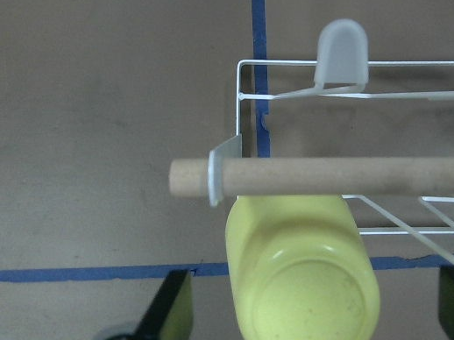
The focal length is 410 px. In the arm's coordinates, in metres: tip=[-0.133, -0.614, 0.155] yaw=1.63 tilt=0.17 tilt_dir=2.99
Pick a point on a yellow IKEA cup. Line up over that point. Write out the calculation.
Yellow IKEA cup: pixel (302, 279)
Spot straight below the gripper: (312, 276)
Gap right in the image ≈ -0.004 m
Gap up in the image ≈ 0.000 m
Image right, in the arm's axes = (cos(yaw), sin(yaw)) = (cos(1.63), sin(1.63)) = (-0.059, 0.998)
Image up, in the arm's axes = (-sin(yaw), cos(yaw)) = (-0.998, -0.059)
Move = gap right × image right + gap up × image up = -0.004 × (-0.059, 0.998) + 0.000 × (-0.998, -0.059) = (0.000, -0.004) m
New position = tip + move = (-0.133, -0.614) + (0.000, -0.004) = (-0.133, -0.618) m
Length of the move = √(0.000² + (-0.004)²) = 0.004 m
Already lined up (within 0.02 m)? 0.004 < 0.02, so yes
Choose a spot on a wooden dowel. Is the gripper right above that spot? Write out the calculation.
Wooden dowel: pixel (318, 175)
Spot straight below the gripper: (312, 276)
Gap right in the image ≈ 0.001 m
Gap up in the image ≈ 0.041 m
Image right, in the arm's axes = (cos(yaw), sin(yaw)) = (cos(1.63), sin(1.63)) = (-0.059, 0.998)
Image up, in the arm's axes = (-sin(yaw), cos(yaw)) = (-0.998, -0.059)
Move = gap right × image right + gap up × image up = 0.001 × (-0.059, 0.998) + 0.041 × (-0.998, -0.059) = (-0.041, -0.001) m
New position = tip + move = (-0.133, -0.614) + (-0.041, -0.001) = (-0.174, -0.615) m
Length of the move = √((-0.041)² + (-0.001)²) = 0.041 m
Lined up (within 0.02 m)? 0.041 ≥ 0.02, so no
